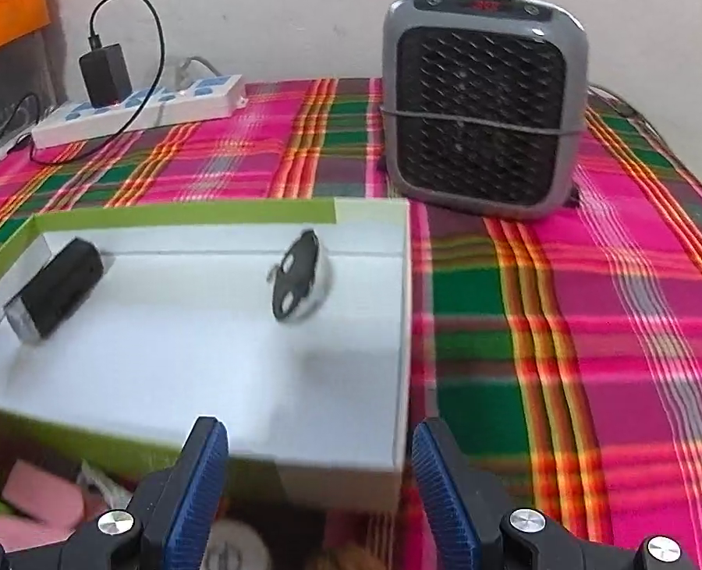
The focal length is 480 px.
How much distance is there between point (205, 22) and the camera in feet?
1.76

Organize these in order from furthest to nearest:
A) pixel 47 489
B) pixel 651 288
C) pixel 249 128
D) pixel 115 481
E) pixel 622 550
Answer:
pixel 249 128
pixel 651 288
pixel 115 481
pixel 47 489
pixel 622 550

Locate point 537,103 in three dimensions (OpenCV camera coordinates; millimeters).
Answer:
(99, -96, 227)

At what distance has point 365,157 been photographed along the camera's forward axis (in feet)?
1.17

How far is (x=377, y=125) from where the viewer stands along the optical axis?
410mm

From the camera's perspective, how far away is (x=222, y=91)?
1.440 ft

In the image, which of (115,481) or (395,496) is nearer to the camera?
(395,496)

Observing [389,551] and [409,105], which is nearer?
[389,551]

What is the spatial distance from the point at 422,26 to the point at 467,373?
17.7cm

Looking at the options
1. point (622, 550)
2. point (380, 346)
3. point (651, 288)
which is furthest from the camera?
point (651, 288)

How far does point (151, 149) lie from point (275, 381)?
30.5 centimetres

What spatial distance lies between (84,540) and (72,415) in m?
0.15

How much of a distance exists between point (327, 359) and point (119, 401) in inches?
3.77

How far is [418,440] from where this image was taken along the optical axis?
114mm

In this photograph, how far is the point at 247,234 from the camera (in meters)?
0.26

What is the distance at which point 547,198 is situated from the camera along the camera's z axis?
256mm

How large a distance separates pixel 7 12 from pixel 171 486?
0.65 metres

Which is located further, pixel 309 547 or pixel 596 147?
pixel 596 147

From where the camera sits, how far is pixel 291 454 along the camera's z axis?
0.17 m

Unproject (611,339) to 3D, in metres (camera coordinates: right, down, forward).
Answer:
(0.127, 0.025, 0.208)

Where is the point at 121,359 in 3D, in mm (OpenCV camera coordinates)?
(-111, 35, 211)

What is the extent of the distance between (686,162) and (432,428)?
0.66 metres

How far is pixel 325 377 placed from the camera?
19.9cm
